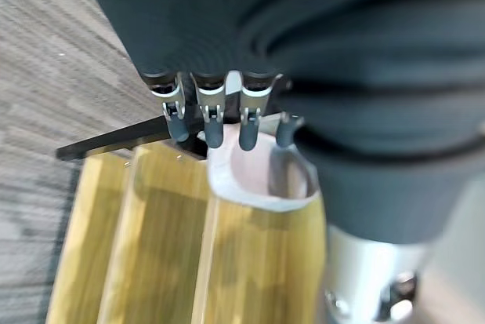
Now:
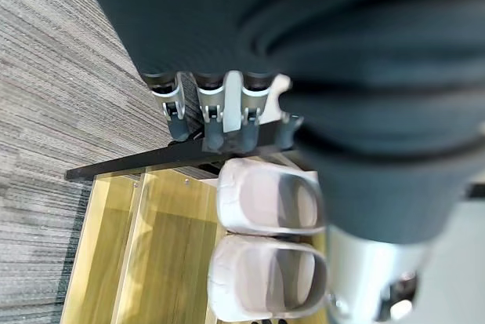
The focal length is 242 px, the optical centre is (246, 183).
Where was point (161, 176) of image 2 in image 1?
[154, 151]
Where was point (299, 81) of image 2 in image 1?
on the gripper
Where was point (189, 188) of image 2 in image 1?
[182, 165]
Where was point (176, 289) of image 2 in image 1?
[169, 266]
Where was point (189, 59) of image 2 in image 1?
on the gripper
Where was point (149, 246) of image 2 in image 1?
[141, 221]
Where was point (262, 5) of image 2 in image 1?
on the gripper
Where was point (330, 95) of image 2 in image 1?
on the gripper
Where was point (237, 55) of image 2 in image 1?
on the gripper
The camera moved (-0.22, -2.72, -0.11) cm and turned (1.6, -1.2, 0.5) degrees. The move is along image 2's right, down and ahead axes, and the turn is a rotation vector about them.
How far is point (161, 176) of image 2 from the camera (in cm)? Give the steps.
In image 1: (154, 151)
Lens distortion: small
With the camera's turn undone = (154, 151) rotated by (-1.6, 1.2, -0.5) degrees = (160, 159)
Shift in y = 159 - 176 = -17 px
Pixels from centre = 159 - 183 = -24 px
Depth = (focal length * move down - pixels from centre * move ahead) / shift = (242 * (-2.72) - (-24) * (-0.11)) / (-17) = (-658.24 - 2.64) / (-17) = -660.88 / (-17) = 38.9 cm
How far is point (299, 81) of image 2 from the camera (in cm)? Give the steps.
In image 1: it moves with the camera, so can't triangulate
Estimated depth: about 5.7 cm
